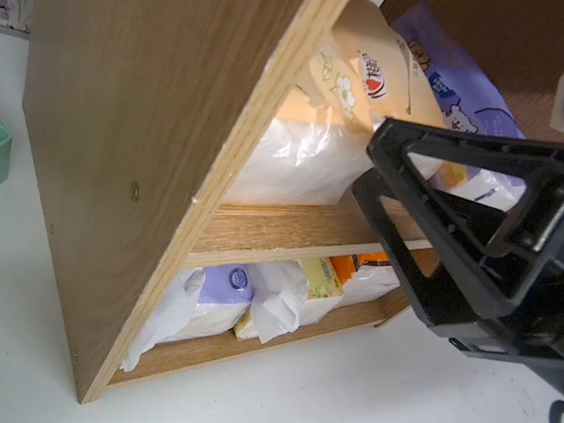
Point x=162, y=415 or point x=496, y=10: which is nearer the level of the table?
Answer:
point x=162, y=415
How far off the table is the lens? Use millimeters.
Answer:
309
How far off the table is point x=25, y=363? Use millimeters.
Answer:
0
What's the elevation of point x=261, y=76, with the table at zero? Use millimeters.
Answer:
255
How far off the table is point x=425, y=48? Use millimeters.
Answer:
226
